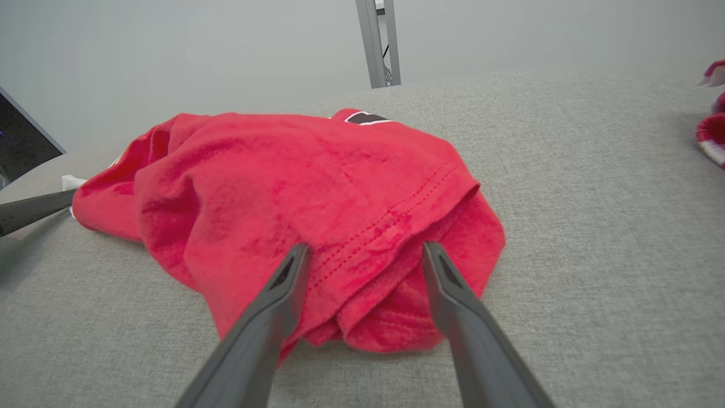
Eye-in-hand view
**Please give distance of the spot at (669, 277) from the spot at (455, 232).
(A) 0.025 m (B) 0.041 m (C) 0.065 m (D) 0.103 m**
(D)

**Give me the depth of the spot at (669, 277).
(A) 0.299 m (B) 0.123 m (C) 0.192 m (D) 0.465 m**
(B)

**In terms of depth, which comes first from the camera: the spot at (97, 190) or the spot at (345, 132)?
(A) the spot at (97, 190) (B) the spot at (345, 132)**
(B)

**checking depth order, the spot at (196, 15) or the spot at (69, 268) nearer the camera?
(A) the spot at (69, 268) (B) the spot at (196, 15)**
(A)

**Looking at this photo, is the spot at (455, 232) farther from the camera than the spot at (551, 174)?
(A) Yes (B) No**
(B)

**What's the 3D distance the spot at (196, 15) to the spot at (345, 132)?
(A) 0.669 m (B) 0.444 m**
(A)

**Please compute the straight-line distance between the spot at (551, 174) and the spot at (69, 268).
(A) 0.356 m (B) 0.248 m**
(A)

